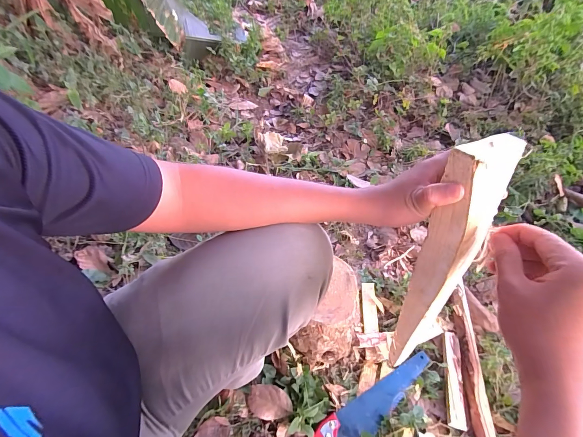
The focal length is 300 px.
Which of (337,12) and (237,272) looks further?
(337,12)

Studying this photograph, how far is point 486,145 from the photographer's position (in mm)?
292

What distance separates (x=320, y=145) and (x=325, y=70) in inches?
27.23

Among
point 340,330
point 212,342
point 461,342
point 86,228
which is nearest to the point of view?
point 86,228

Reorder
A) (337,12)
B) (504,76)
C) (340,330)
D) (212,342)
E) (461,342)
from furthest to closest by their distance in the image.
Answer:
(337,12), (504,76), (461,342), (340,330), (212,342)

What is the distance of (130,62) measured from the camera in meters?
1.360

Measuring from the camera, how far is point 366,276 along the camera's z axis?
87.2cm

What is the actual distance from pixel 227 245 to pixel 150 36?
1515mm

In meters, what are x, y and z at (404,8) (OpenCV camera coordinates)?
(0.552, -1.029, 1.485)

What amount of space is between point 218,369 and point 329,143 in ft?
3.716

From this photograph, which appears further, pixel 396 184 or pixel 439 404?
pixel 439 404

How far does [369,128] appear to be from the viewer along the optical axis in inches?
53.87

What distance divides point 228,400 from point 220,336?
36.0cm

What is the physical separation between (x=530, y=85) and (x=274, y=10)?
1.785 m

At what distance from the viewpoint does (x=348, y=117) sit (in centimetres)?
140.0

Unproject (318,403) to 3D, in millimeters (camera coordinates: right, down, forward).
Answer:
(60, 409, 670)

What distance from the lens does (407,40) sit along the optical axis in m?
1.429

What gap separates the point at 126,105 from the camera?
1066 mm

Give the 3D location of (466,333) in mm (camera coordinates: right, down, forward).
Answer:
(461, 303, 801)

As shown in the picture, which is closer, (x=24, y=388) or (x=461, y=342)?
(x=24, y=388)

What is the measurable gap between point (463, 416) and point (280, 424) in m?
0.418

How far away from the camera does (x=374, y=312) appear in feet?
2.738

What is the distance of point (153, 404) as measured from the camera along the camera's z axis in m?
0.395
